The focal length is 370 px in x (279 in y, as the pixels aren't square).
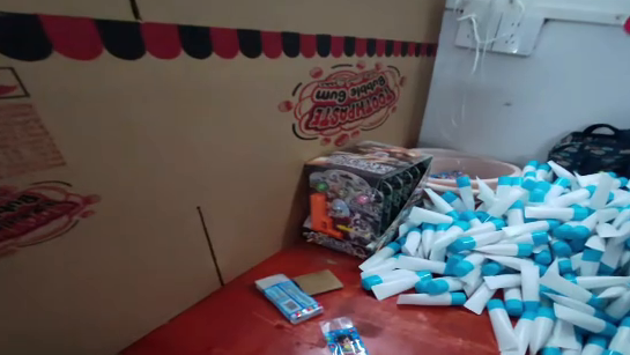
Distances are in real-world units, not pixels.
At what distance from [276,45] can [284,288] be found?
42.0 centimetres

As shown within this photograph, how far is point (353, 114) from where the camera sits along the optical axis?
2.399ft

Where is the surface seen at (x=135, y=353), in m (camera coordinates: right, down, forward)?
(-0.220, 0.285, 0.459)

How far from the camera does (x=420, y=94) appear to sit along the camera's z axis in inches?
38.25

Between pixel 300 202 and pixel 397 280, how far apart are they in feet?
0.824

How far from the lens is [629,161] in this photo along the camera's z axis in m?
0.686

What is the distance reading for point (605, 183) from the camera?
0.565 m

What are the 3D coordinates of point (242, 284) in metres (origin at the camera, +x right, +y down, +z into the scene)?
(-0.113, 0.219, 0.577)

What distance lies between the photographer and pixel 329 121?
674 millimetres

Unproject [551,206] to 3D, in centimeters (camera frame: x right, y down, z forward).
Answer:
(43.4, 6.1, 60.8)

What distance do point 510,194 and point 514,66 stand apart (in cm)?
46.4

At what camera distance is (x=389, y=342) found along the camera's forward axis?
43.8 cm

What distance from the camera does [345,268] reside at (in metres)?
0.616

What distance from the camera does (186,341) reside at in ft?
1.537

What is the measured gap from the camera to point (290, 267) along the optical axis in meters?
0.612
